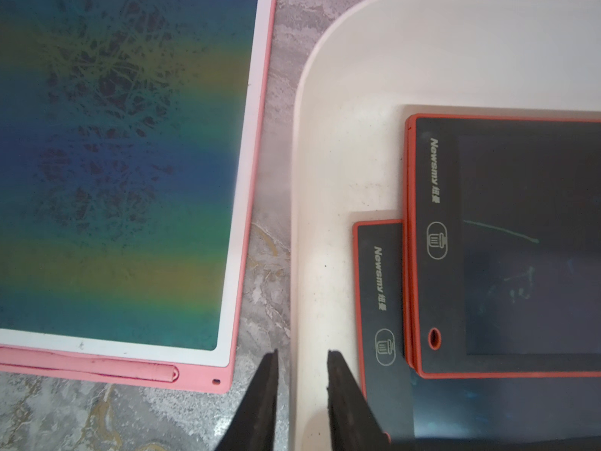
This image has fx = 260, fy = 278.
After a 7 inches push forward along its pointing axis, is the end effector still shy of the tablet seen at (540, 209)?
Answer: no
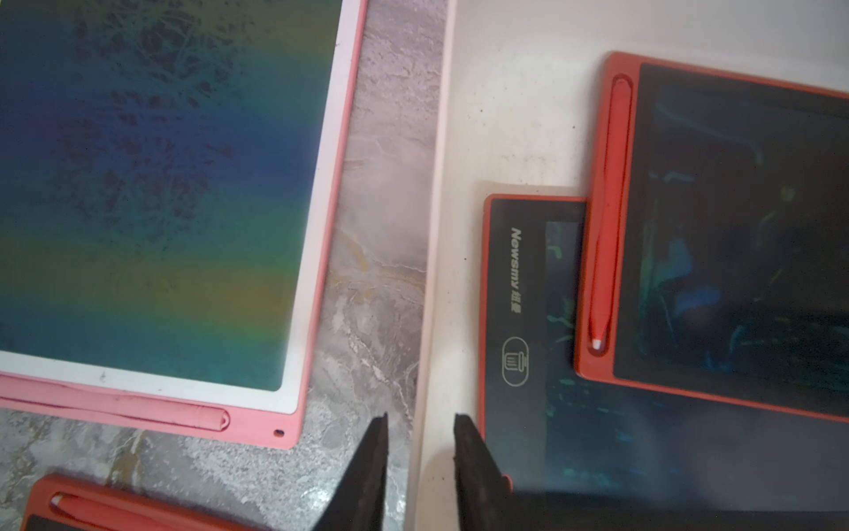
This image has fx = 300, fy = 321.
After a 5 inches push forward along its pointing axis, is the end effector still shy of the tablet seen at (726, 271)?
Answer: no
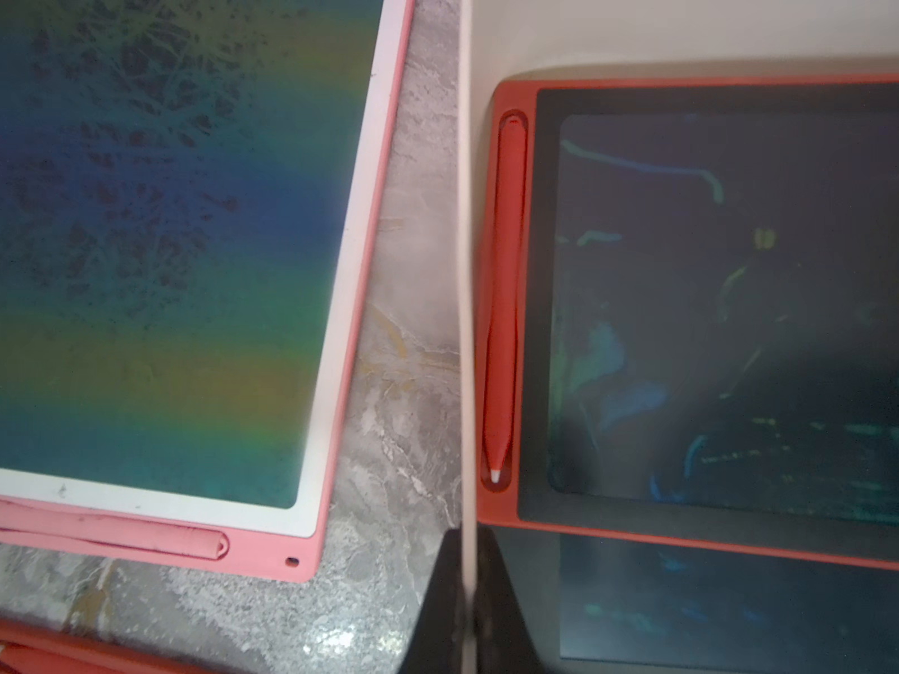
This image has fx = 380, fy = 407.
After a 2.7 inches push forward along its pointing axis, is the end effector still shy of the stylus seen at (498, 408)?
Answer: no
